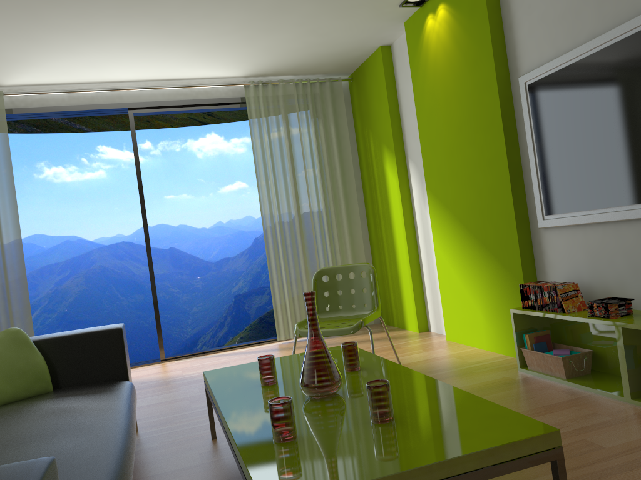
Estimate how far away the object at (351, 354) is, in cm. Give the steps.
Edges: (348, 341), (352, 372)
True size ≈ 13.7 cm
Size in pixels = √((352 − 348)² + (372 − 341)²) = 31 px
Focal length ≈ 560 px
Depth = focal length × true size ÷ size in pixels = 560 × 13.7 ÷ 31 = 247.5 cm
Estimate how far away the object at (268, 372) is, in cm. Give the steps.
Edges: (265, 354), (269, 385)
True size ≈ 13.6 cm
Size in pixels = √((269 − 265)² + (385 − 354)²) = 31 px
Depth = focal length × true size ÷ size in pixels = 560 × 13.6 ÷ 31 = 245.7 cm
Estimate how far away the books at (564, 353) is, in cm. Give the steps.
Edges: (545, 353), (579, 353)
True size ≈ 19.5 cm
Size in pixels = 579 − 545 = 34 px
Depth = focal length × true size ÷ size in pixels = 560 × 19.5 ÷ 34 = 321.2 cm
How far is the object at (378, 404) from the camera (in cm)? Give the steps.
Edges: (377, 379), (383, 424)
True size ≈ 14.1 cm
Size in pixels = √((383 − 377)² + (424 − 379)²) = 45 px
Depth = focal length × true size ÷ size in pixels = 560 × 14.1 ÷ 45 = 175.5 cm
